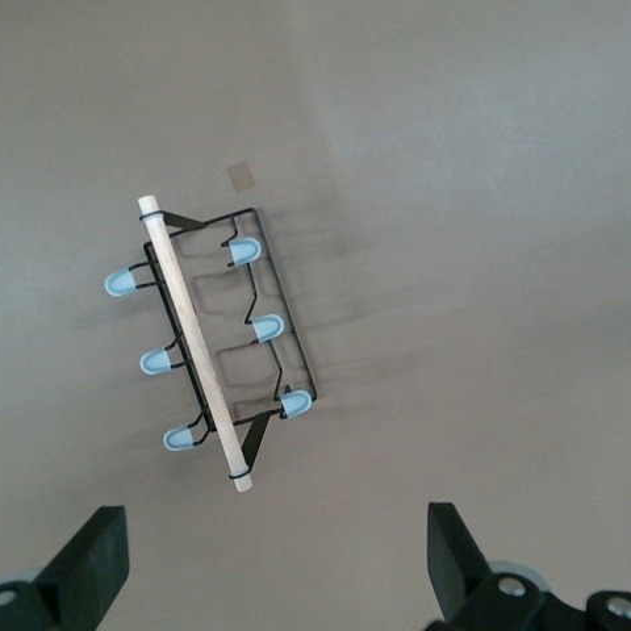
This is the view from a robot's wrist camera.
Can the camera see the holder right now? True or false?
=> true
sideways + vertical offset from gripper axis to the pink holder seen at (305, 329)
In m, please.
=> not in this picture
